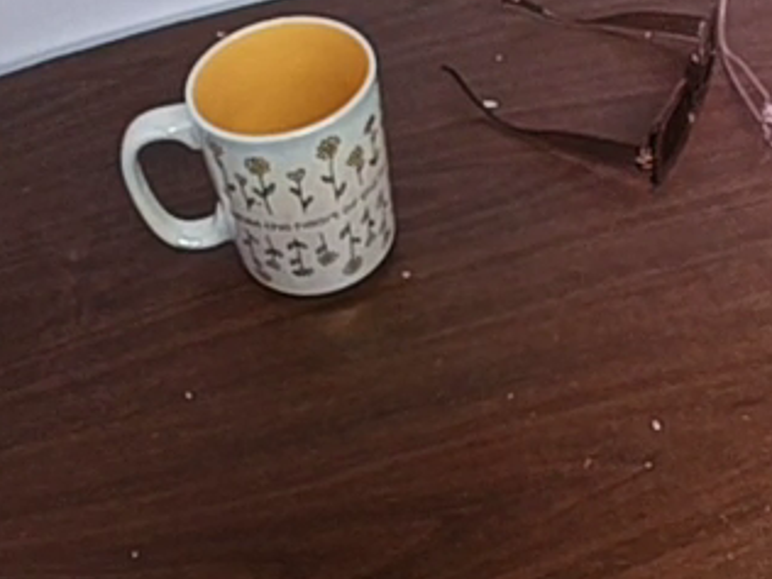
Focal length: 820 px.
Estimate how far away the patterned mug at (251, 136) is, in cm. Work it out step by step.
Actual size ≈ 13.1 cm
Edge pixels: (239, 32), (269, 287)
Size in pixels = √((269 - 239)² + (287 - 32)²) = 257 px
Distance = focal length · actual size / size in pixels = 820 · 13.1 / 257 = 41.8 cm
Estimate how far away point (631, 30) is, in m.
0.56
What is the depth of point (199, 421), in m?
0.39
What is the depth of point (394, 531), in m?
0.36
